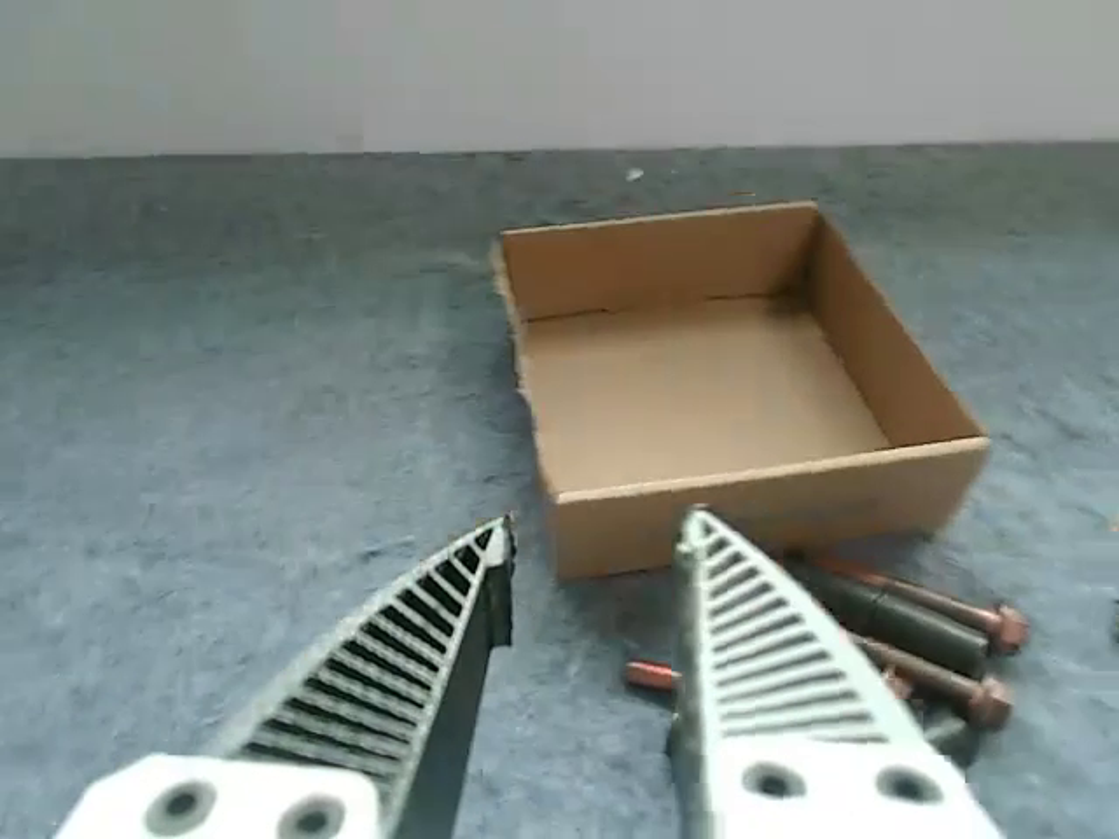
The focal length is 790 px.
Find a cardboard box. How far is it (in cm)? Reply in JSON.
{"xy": [712, 357], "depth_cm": 37.0}
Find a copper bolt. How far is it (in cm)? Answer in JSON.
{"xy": [988, 703], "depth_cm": 24.5}
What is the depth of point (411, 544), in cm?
30.6
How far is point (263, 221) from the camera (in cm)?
45.2
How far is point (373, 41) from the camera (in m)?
0.452
